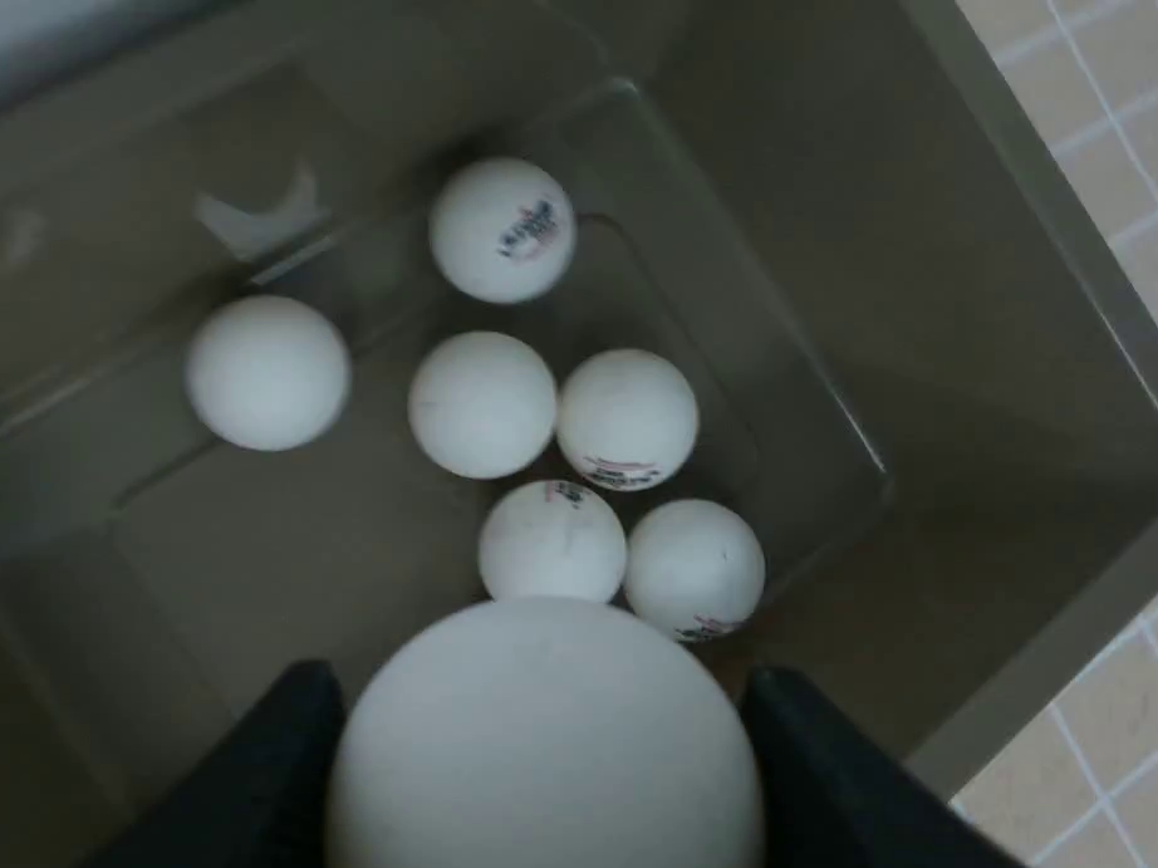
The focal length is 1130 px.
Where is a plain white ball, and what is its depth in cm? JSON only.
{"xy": [543, 780], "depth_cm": 8.9}
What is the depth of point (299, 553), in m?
0.312
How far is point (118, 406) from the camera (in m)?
0.305
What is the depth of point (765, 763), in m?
0.107
